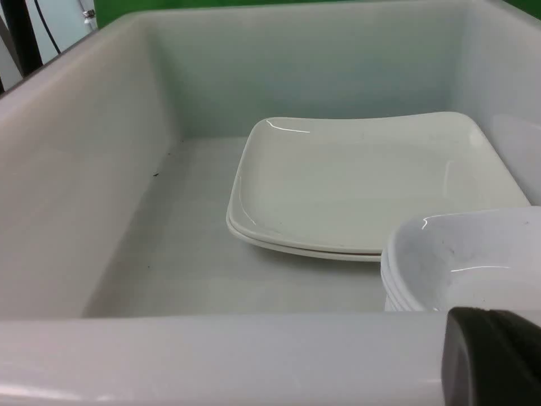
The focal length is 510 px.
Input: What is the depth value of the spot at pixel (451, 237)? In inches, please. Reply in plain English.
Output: Along the camera's viewing axis, the spot at pixel (451, 237) is 11.5 inches out.
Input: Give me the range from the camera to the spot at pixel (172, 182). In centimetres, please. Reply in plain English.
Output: The spot at pixel (172, 182) sits 51.4 centimetres from the camera.
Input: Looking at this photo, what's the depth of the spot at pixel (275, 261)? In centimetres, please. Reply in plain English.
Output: From the lens, the spot at pixel (275, 261) is about 39.0 centimetres away.
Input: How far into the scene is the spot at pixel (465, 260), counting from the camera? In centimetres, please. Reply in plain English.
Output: The spot at pixel (465, 260) sits 28.5 centimetres from the camera.
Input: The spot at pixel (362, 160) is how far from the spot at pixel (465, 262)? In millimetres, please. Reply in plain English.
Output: The vector from the spot at pixel (465, 262) to the spot at pixel (362, 160) has a length of 219 millimetres.
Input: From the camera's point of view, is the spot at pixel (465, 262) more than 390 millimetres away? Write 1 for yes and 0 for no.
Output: 0
